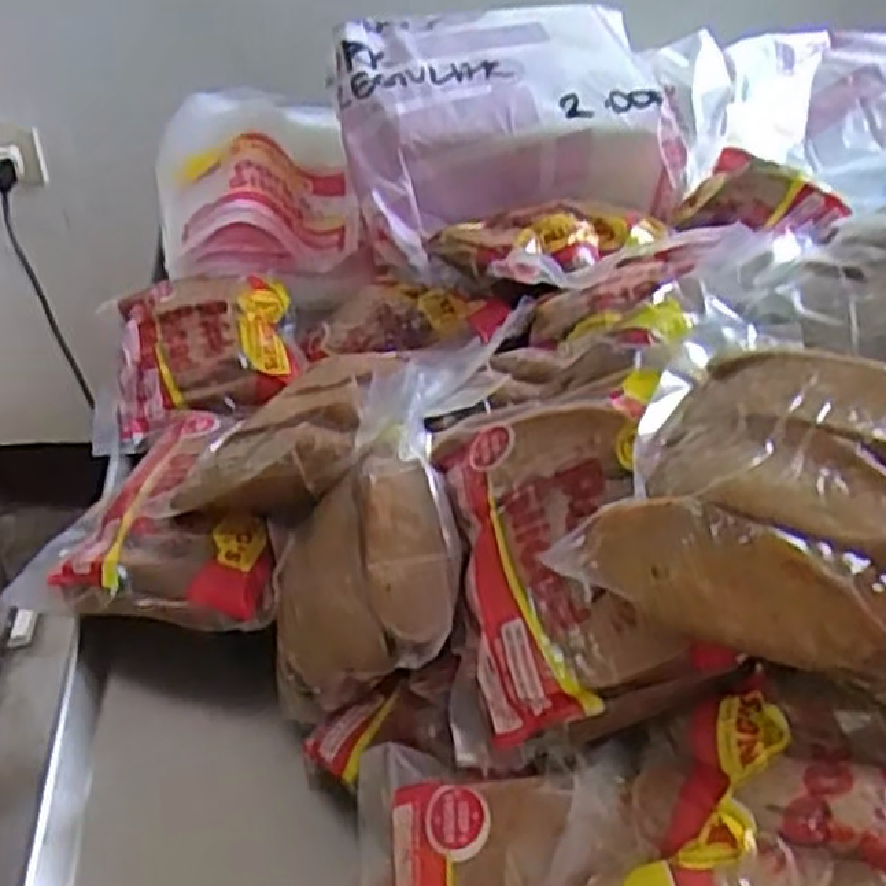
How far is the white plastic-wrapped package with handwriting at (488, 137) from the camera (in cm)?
72.1
